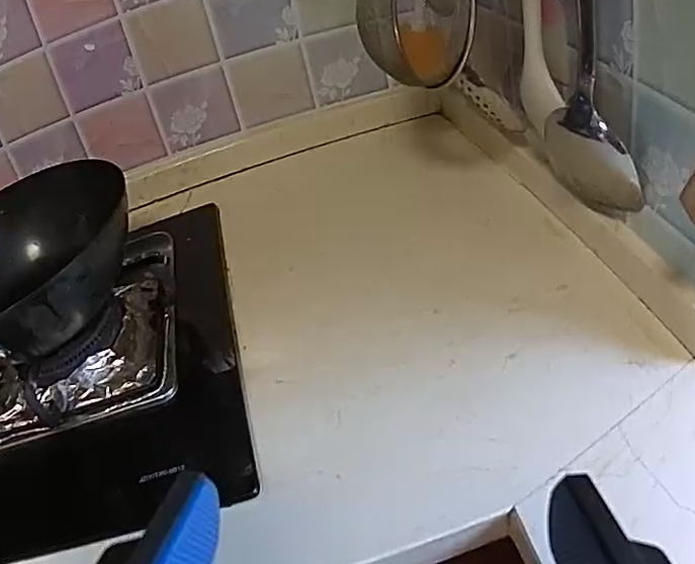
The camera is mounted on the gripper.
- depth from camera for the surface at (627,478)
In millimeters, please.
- Roughly 355 mm
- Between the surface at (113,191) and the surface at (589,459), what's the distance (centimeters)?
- Roughly 44.7 cm
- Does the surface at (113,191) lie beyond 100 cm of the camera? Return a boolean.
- False
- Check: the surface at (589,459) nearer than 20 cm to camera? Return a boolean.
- False
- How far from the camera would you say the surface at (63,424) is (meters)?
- Roughly 0.481 m
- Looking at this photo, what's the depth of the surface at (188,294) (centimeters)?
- Roughly 59.4 cm
